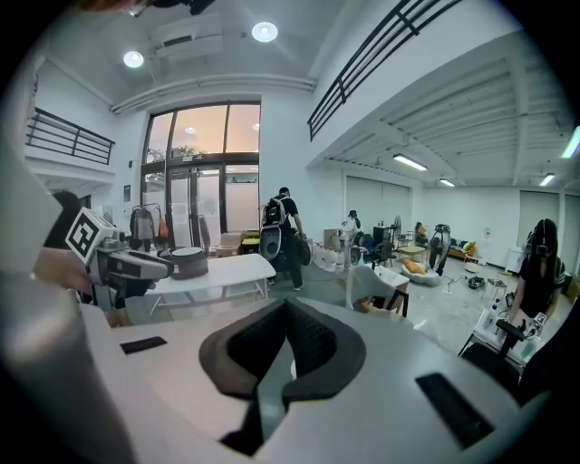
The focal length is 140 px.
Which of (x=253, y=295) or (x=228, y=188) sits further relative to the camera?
(x=228, y=188)

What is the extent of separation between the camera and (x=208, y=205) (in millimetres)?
3295

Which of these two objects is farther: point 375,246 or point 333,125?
point 375,246

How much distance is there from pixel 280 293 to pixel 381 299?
141.6cm

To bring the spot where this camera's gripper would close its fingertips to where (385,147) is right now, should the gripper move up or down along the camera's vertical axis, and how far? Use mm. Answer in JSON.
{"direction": "up", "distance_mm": 1811}

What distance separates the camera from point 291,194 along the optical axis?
339.2 cm

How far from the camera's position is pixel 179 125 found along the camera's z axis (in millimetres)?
2709

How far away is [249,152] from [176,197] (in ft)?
7.58

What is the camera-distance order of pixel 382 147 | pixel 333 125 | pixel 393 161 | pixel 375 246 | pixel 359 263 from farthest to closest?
pixel 375 246 → pixel 393 161 → pixel 382 147 → pixel 333 125 → pixel 359 263

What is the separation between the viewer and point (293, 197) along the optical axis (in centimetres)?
341.2

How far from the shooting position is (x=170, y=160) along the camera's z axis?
277.6 centimetres

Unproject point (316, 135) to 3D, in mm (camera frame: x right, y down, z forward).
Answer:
(608, -2055, 2588)

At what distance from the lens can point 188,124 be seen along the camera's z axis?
2.77 m

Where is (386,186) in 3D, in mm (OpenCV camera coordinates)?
(3489, -1585, 4168)

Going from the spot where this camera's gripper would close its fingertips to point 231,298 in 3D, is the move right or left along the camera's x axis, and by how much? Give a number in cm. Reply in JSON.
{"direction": "left", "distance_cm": 53.0}

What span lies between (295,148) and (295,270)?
9.818 ft

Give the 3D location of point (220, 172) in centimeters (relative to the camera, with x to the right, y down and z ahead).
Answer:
(-177.5, -152.1, 323.1)

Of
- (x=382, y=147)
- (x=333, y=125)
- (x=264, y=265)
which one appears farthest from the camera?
(x=382, y=147)

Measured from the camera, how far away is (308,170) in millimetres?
3407

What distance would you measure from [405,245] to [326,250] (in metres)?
4.05

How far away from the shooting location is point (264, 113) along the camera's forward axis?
2.95 meters

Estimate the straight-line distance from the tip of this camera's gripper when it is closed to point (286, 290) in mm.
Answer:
2186

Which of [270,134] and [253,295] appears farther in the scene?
[270,134]

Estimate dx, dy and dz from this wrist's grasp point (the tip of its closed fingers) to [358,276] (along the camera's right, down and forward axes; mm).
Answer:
(559, 312, 881)

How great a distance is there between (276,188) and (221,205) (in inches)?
59.67

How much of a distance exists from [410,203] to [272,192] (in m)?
5.56

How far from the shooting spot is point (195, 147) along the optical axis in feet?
9.59
